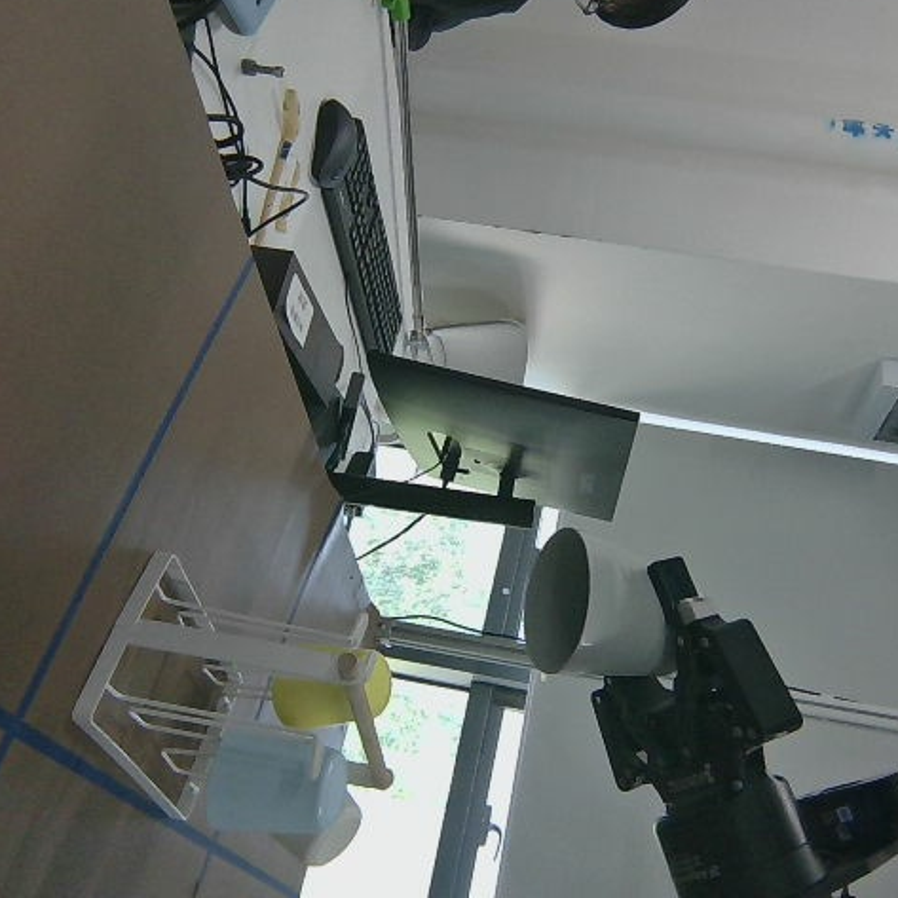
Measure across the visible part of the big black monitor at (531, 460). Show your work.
Physical span ≈ 30.9 cm
Edges: (397, 429), (621, 482)
Span in the image = √((621 - 397)² + (482 - 429)²) = 230 px
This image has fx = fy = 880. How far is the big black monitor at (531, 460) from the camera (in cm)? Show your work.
Distance = focal length · physical span / span in the image = 880 · 30.9 / 230 = 118.2 cm
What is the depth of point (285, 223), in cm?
104.8
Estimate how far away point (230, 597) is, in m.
0.805
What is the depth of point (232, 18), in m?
0.794
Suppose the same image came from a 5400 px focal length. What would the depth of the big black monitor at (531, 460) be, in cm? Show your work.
Distance = focal length · physical span / span in the image = 5400 · 30.9 / 230 = 725.5 cm
